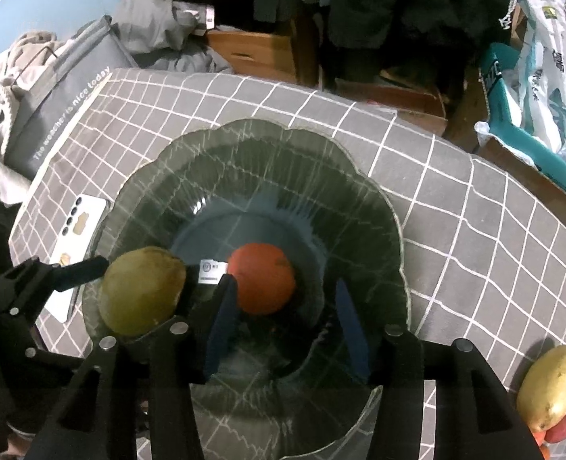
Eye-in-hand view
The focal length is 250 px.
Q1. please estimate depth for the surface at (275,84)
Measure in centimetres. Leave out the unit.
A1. 22.5

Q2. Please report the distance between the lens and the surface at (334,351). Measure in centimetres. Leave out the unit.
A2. 14.8

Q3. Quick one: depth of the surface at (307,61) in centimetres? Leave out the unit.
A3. 59.6

